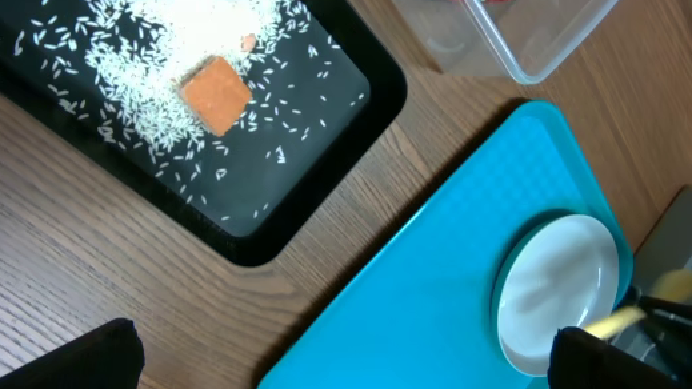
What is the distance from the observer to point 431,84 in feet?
1.245

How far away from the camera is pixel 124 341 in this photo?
9.0cm

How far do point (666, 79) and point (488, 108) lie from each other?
27.2cm

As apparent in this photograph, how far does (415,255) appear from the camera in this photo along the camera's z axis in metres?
0.404

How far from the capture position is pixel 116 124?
0.284 metres

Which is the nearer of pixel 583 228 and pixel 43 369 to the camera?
pixel 43 369

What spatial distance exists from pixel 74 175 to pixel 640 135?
578mm

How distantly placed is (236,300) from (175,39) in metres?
0.199

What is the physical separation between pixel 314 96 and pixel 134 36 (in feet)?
0.424

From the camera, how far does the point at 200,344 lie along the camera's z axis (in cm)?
34.0

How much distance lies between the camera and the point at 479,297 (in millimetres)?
448

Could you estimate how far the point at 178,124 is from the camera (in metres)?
0.299

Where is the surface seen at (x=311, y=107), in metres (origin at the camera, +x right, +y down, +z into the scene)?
(-0.027, -0.068, 0.337)

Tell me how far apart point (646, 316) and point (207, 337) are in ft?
1.299

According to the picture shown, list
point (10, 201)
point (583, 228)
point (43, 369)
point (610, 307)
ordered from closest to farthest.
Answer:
point (43, 369) < point (10, 201) < point (583, 228) < point (610, 307)

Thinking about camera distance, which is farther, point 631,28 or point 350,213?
point 631,28

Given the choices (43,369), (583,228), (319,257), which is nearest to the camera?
(43,369)

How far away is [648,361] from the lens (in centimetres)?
46.9

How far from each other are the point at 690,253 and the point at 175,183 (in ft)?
1.871

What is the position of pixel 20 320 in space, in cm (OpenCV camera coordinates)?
(-21.6, 8.4, 28.6)

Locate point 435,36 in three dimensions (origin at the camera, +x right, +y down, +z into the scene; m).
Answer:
(0.073, -0.130, 0.353)

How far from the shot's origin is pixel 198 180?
312 millimetres

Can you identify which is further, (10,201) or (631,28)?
(631,28)
